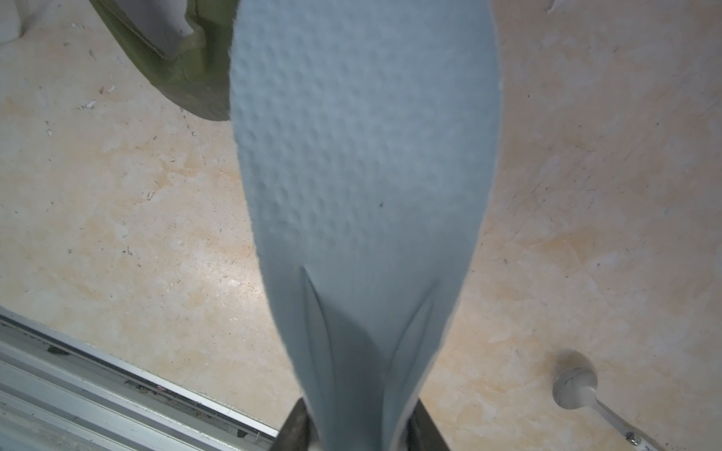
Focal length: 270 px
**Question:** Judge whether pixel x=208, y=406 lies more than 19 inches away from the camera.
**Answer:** No.

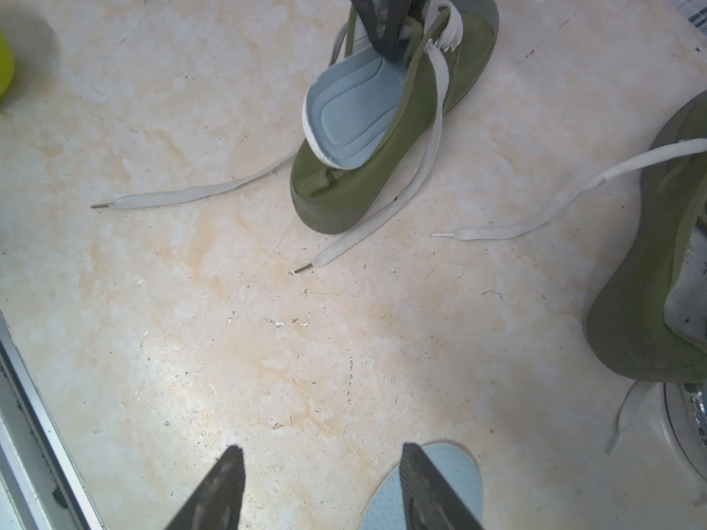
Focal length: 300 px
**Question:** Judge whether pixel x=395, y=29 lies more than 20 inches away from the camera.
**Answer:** No.

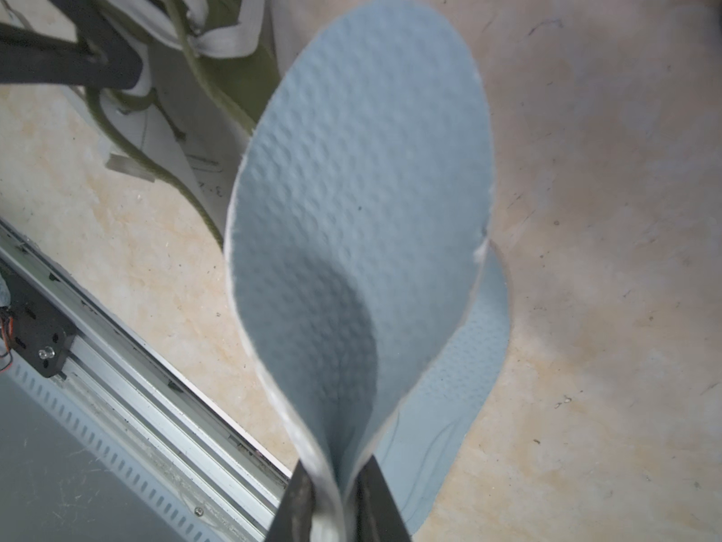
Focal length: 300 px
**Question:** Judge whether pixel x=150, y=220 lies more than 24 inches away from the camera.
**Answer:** No.

